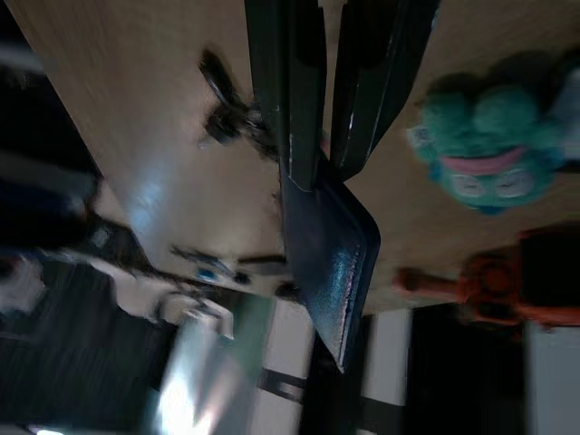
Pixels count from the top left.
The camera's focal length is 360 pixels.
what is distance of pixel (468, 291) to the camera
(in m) about 0.500 m
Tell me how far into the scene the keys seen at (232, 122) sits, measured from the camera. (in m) about 0.308 m
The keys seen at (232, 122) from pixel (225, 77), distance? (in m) about 0.051 m
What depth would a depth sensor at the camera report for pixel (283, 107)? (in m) about 0.074 m
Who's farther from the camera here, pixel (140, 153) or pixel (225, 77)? pixel (140, 153)
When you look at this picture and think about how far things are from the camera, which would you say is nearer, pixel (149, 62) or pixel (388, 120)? pixel (388, 120)
